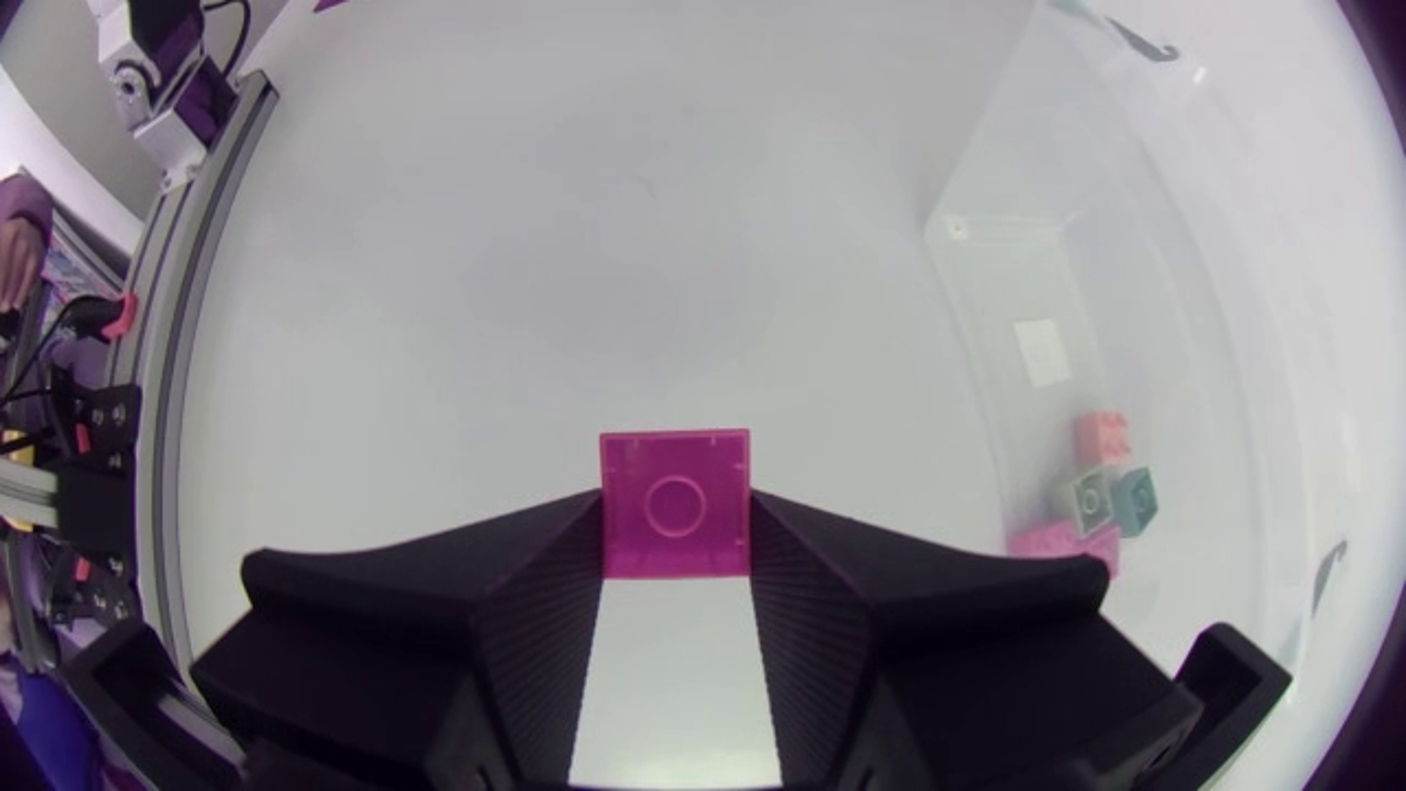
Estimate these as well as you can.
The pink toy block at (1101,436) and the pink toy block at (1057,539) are 7.1 centimetres apart.
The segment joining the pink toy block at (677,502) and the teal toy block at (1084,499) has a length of 23.5 centimetres.
